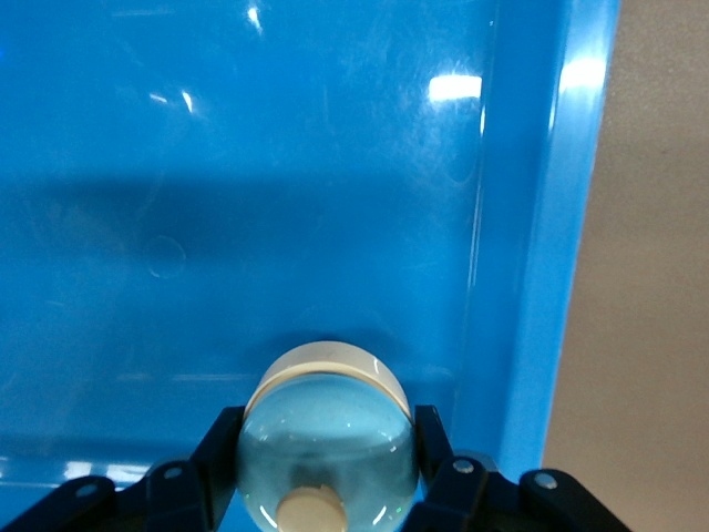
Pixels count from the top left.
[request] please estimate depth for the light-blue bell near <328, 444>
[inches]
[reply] That's 5 inches.
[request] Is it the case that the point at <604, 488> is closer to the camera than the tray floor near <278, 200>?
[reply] no
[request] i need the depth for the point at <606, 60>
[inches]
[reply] 4 inches from the camera.
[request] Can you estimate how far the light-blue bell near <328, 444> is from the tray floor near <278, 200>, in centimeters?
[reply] It's about 8 centimeters.
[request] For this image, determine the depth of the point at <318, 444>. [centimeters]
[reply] Roughly 12 centimeters from the viewpoint.
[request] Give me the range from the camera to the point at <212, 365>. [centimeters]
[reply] Somewhere near 17 centimeters.
